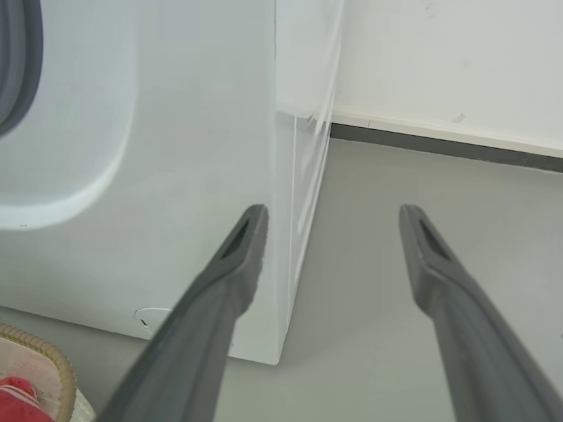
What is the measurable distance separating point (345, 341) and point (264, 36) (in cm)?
45.1

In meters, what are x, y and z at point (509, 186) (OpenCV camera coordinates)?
(0.545, -0.058, 0.729)

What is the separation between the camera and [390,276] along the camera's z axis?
57.1cm

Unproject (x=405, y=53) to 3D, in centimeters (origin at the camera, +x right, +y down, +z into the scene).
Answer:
(26.9, -34.5, 68.2)

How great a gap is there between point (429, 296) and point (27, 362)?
436 millimetres

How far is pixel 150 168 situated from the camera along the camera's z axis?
0.228 meters

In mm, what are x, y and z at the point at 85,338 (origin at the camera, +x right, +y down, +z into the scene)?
(-266, 174, 496)

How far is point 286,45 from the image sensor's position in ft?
0.572

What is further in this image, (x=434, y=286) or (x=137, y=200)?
(x=137, y=200)

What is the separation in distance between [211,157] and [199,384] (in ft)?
0.525

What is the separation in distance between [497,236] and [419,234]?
66.9 centimetres

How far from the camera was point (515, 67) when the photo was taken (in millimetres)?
628

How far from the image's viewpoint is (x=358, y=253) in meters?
0.608

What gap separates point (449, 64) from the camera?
666 millimetres

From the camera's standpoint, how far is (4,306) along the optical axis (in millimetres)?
502

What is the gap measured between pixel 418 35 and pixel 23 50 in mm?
678

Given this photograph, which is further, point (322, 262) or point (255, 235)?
point (322, 262)

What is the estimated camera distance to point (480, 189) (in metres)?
0.725

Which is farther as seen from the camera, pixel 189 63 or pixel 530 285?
pixel 530 285

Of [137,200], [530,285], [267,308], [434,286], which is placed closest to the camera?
[434,286]

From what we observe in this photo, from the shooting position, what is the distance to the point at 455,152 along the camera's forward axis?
31.55 inches

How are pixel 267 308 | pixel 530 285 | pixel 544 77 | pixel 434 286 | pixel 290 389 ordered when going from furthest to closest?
pixel 544 77 → pixel 530 285 → pixel 290 389 → pixel 267 308 → pixel 434 286

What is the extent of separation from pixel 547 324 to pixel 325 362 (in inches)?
14.71
